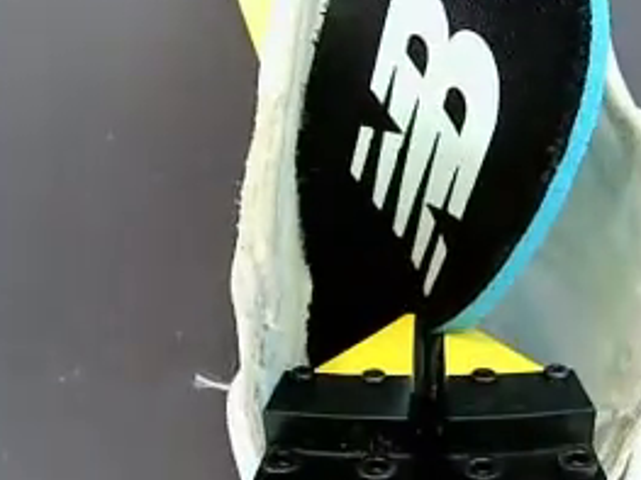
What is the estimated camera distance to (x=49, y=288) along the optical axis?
0.585 ft

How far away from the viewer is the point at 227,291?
17.9 cm

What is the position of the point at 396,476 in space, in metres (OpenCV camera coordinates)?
(0.010, 0.038, 0.076)

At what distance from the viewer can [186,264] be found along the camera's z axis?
0.587 ft

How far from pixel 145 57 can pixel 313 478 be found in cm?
16.1

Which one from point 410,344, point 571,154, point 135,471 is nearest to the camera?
point 571,154

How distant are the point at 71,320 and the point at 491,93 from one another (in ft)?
0.542

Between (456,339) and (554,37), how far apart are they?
0.064 metres

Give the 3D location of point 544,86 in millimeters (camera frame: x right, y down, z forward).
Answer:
(40, -27, 83)

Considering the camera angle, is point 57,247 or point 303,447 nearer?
point 303,447

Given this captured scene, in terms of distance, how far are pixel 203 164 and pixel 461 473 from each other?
0.138m

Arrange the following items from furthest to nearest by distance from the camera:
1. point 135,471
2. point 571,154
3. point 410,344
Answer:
point 135,471, point 410,344, point 571,154

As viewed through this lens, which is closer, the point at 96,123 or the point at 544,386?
the point at 544,386

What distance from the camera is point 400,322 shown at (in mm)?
111

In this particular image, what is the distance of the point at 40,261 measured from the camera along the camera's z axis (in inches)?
7.03

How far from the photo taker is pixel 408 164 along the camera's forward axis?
4.11 inches

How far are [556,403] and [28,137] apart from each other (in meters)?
0.196

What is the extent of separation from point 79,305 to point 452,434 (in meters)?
0.148

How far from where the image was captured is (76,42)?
0.594ft

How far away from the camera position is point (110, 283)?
0.178 m

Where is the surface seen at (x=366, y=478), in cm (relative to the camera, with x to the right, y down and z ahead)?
(0.5, 3.8, 7.6)

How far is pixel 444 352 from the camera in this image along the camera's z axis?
0.102 meters

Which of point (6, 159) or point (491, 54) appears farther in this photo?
point (6, 159)
